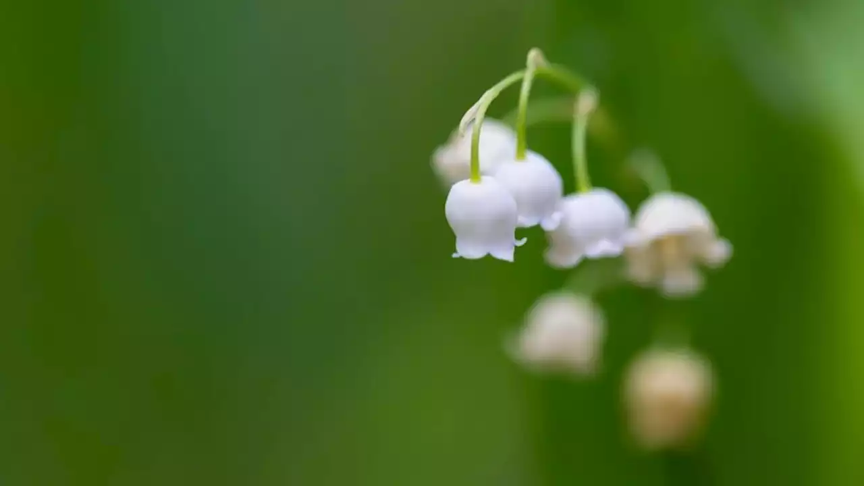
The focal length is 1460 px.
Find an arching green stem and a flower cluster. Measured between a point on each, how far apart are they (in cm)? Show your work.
Arching green stem: pixel (480, 117), depth ≈ 9.0 cm
Flower cluster: pixel (577, 239), depth ≈ 9.8 cm
Difference across the image ≈ 1.0 cm
Depth difference = 9.8 − 9.0 = 0.8 cm
Distance = √(difference across the image² + depth difference²) = √(1.0² + 0.8²) = 1.3 cm
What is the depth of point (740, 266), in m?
0.131
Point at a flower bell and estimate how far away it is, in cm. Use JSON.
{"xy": [674, 244], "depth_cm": 10.7}
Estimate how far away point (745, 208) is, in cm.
13.1
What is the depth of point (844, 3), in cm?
12.7
